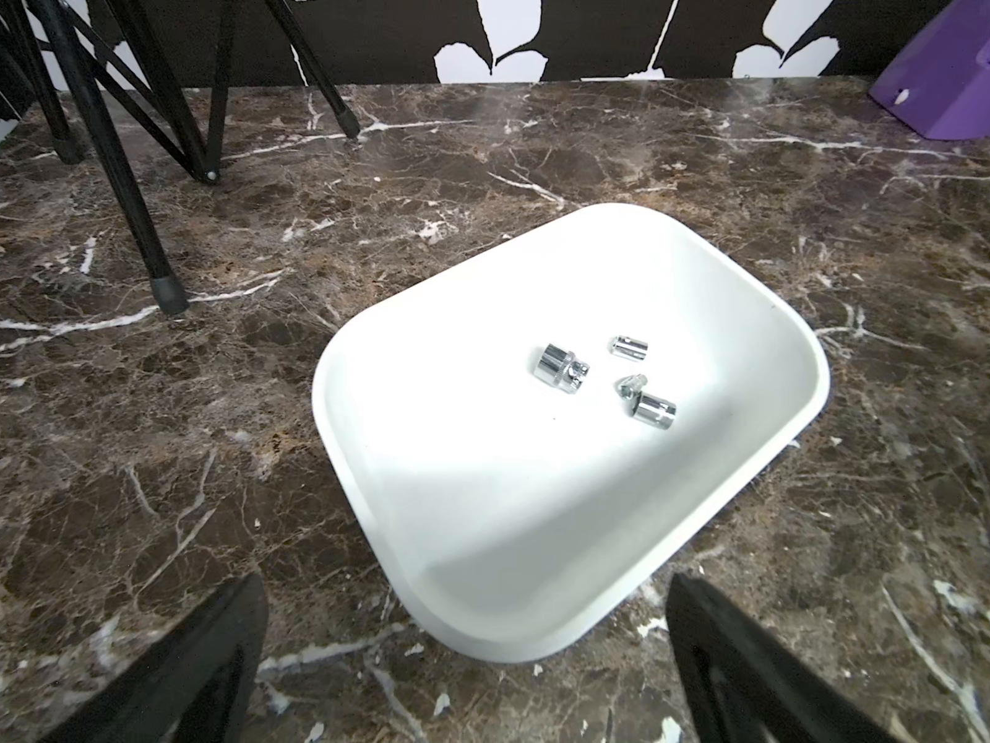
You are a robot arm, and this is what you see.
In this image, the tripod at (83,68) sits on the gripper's left.
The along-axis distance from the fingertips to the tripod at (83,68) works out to 19.7 centimetres.
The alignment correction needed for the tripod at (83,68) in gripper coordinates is 20.3 centimetres left and 11.8 centimetres up.
